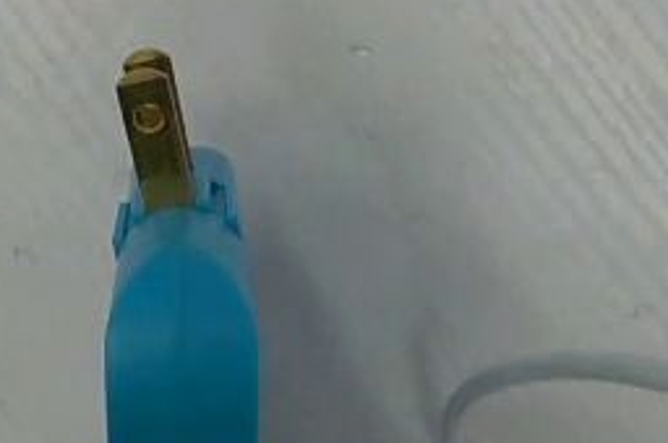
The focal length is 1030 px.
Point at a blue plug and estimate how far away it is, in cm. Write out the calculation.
Location: (183, 347)
Edges: (105, 355), (259, 355)
Span in the image = 259 − 105 = 154 px
Actual span ≈ 1.6 cm
Distance = focal length × actual span / span in the image = 1030 × 1.6 / 154 = 10.7 cm
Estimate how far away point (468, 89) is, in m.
0.172
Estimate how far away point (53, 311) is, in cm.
19.7
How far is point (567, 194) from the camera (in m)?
0.172
